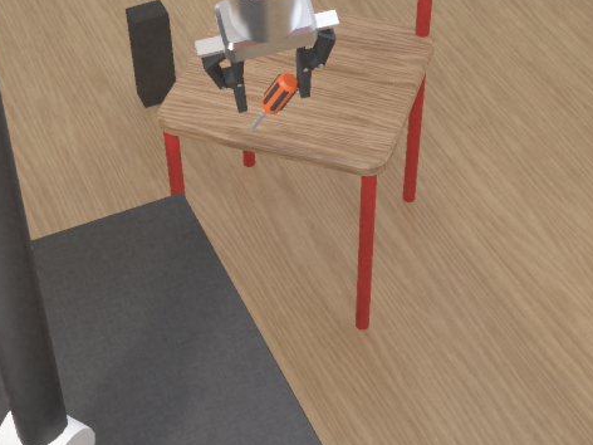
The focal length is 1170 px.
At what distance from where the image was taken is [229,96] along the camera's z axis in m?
2.170

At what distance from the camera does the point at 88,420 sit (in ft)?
4.072

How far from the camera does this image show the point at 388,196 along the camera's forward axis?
2.633 m

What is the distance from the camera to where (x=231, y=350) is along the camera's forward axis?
4.277 feet

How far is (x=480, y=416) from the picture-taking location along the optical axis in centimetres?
222.5

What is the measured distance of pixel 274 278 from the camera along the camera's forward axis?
8.100ft

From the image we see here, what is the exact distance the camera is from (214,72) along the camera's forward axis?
1.064m

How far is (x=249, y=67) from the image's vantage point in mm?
2228

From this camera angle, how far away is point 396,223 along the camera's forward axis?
257.6cm
